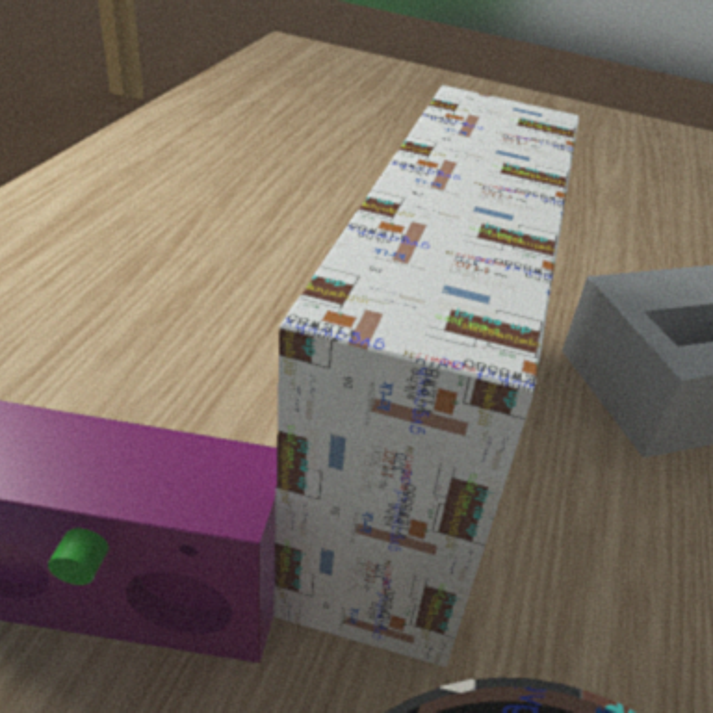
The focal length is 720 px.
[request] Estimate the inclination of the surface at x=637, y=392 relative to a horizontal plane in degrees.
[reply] 90 degrees.
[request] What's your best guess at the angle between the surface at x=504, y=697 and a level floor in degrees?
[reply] 89 degrees.
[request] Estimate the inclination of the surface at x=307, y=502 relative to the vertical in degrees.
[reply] 0 degrees.
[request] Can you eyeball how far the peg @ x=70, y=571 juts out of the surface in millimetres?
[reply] 11mm.
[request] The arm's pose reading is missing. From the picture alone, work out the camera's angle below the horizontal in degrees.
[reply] 39 degrees.
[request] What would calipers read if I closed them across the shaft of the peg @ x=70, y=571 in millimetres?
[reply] 14mm.
